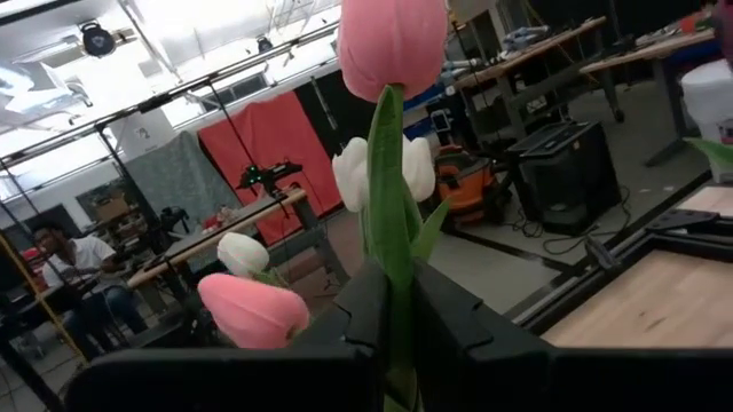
From where the camera stands, is the spot at pixel (174, 156) or the spot at pixel (310, 29) closer? Use a full sentence.
Between the spot at pixel (174, 156) and the spot at pixel (310, 29), the one closer to the camera is the spot at pixel (174, 156).
distance camera the spot at pixel (101, 18)
(Unit: m) Use a full sentence.
From where the picture was taken, the spot at pixel (101, 18) is about 3.41 metres away.
Under 1 metre from the camera, the spot at pixel (449, 235)? Yes or no?
No.
Estimate the camera's range to the spot at pixel (491, 261). (Unit: m) Use a full sentence.
From where the picture was taken, the spot at pixel (491, 261) is about 2.32 metres away.
Work out how far the spot at pixel (627, 211) is from the camera's viewpoint. (Unit: m) Use a full sentence.
The spot at pixel (627, 211) has a depth from the camera of 2.13 metres.
